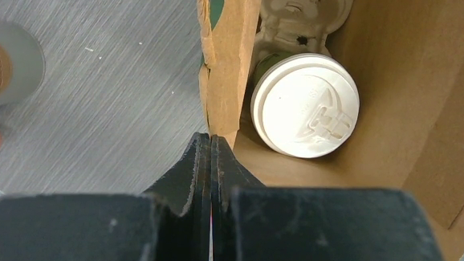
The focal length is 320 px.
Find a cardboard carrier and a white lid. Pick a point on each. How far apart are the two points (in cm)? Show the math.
Cardboard carrier: pixel (404, 45), depth ≈ 22.4 cm
White lid: pixel (306, 97), depth ≈ 24.8 cm
Gap in the image plane ≈ 7.4 cm
Depth gap = 24.8 - 22.4 = 2.4 cm
Straight-line distance = sqrt(gap in the image plane^2 + depth gap^2) = sqrt(7.4^2 + 2.4^2) = 7.8 cm
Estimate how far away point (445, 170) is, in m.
0.18
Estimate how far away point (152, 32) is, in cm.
39.2
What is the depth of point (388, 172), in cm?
22.1
